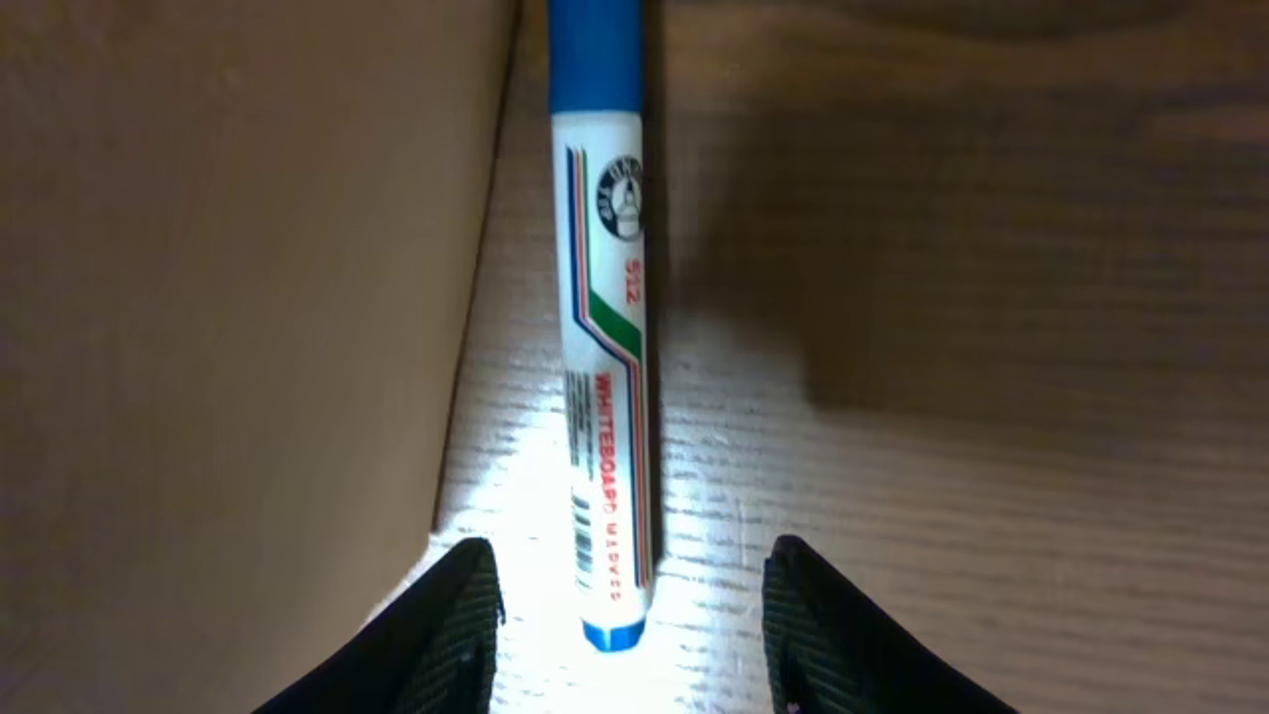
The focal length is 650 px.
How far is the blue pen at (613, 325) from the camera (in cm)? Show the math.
True size ≈ 1.4 cm
Endpoints: (562, 326), (645, 325)
Size in the image = sqrt((645 - 562)^2 + (326 - 325)^2) = 83 px
Depth = focal length * true size / size in the image = 650 * 1.4 / 83 = 11.0 cm
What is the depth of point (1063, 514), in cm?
11.7
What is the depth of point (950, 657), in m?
0.128
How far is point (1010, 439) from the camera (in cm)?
11.5
